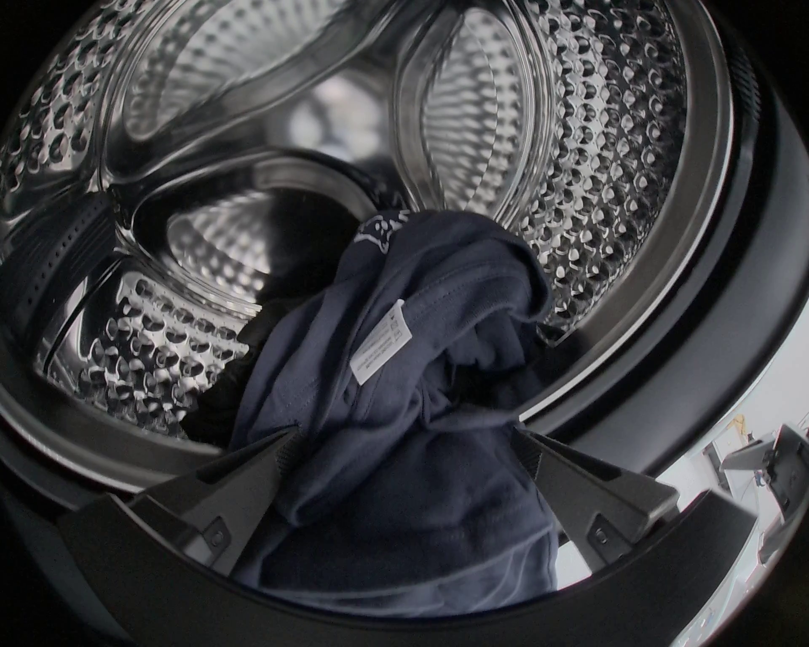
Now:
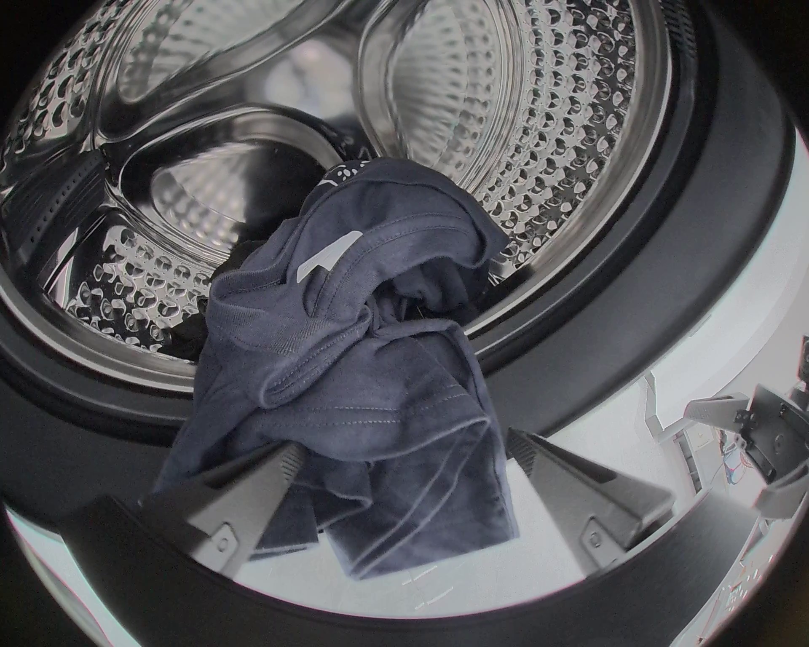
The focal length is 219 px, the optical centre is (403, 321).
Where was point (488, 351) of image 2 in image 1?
[554, 430]
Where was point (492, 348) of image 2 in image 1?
[558, 427]
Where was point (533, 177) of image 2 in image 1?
[569, 216]
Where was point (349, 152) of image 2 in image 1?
[383, 199]
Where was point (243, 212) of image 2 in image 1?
[267, 260]
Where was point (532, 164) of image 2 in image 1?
[567, 203]
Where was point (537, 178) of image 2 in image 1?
[574, 218]
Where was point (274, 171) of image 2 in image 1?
[300, 219]
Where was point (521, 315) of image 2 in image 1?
[586, 390]
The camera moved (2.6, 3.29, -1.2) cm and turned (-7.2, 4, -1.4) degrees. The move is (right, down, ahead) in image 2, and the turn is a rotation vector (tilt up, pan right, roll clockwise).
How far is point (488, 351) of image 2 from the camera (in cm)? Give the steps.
Match in image 1: (554, 430)
Lens distortion: too large to triangulate
Estimated depth ~ 12.7 cm
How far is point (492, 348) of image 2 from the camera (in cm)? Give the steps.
Match in image 1: (558, 427)
Lens distortion: too large to triangulate
Estimated depth ~ 12.7 cm
